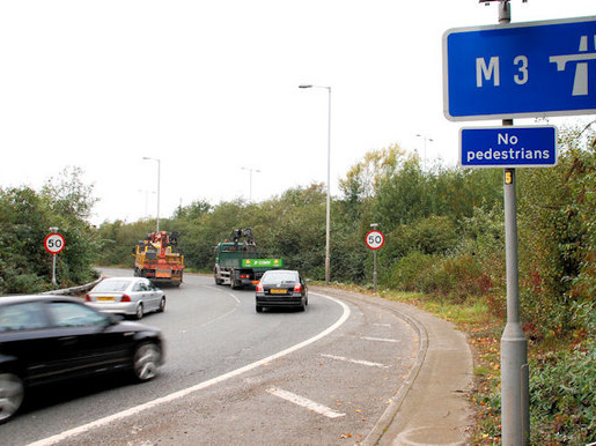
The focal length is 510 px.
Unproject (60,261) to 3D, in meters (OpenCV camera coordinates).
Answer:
(-11.11, 1.82, 24.80)

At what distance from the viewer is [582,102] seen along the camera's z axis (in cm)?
400

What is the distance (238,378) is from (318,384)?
132 centimetres

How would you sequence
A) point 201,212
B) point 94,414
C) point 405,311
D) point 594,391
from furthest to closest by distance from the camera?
point 201,212
point 405,311
point 94,414
point 594,391

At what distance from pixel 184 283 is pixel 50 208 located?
11849 millimetres

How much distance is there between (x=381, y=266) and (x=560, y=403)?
23.7 metres

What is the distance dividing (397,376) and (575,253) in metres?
3.73

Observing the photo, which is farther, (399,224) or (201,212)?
(201,212)

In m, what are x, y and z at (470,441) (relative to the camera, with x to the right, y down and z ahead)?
(1.74, 2.21, 5.10)

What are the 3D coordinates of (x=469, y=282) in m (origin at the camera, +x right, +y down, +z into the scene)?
(6.61, 2.30, 19.49)

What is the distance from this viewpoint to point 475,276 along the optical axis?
19478 mm

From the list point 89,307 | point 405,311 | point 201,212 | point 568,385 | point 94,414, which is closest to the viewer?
point 568,385

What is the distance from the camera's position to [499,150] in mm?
4103

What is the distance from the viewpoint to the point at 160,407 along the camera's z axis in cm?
677

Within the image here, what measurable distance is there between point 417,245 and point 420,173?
7063 millimetres

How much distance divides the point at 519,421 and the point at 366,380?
428 centimetres

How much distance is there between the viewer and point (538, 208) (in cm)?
894

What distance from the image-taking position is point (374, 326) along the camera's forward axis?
581 inches

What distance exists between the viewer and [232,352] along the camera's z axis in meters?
10.6

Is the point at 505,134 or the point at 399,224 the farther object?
the point at 399,224

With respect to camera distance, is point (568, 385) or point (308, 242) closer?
point (568, 385)

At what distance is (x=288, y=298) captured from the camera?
701 inches

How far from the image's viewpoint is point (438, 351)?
10.1 m
